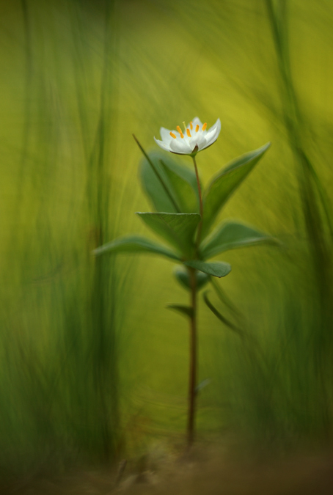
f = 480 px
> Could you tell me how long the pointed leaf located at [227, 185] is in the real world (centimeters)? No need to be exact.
That's around 3 centimeters.
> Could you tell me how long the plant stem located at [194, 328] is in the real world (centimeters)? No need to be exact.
That's around 8 centimeters.
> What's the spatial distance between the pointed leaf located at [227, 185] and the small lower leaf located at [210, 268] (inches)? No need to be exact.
It comes to 1 inch.
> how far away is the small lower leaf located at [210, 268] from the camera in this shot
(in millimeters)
Roughly 110 millimeters.
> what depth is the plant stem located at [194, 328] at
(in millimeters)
About 125 millimeters.
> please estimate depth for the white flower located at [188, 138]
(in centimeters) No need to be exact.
12 centimeters, roughly.
